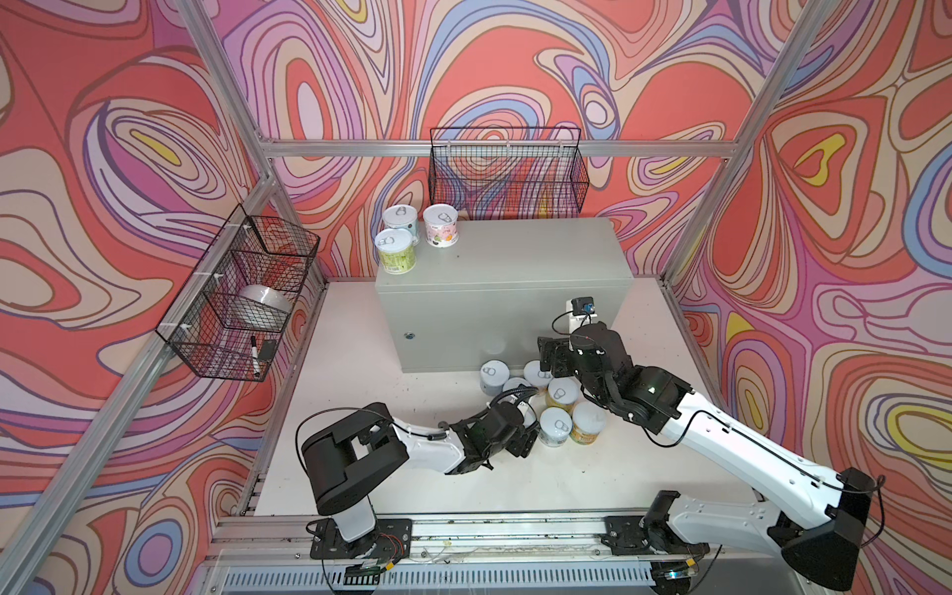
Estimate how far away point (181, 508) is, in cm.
67.2
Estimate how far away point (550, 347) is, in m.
0.658
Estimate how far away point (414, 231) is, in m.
0.789
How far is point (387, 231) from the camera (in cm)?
75.0
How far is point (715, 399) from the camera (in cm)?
99.7
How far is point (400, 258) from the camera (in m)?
0.726
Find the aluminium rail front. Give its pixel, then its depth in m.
(465, 540), 0.762 m
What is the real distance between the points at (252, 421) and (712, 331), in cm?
126.3
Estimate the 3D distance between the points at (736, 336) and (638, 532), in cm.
56.3
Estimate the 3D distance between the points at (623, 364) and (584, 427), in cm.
36.0
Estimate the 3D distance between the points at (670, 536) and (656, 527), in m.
0.024
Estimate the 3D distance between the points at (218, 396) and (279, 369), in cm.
23.5
